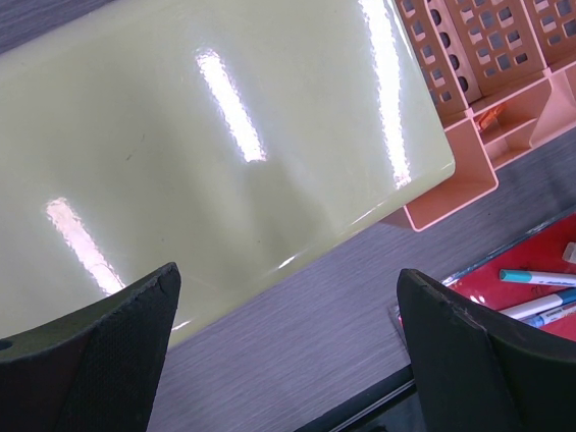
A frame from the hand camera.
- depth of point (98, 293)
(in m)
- about 0.181 metres
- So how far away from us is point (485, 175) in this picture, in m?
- about 0.331 metres
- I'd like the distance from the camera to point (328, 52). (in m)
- about 0.187 metres
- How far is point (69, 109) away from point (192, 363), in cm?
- about 27.7 centimetres
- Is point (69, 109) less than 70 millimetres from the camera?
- no
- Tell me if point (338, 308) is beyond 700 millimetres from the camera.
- no
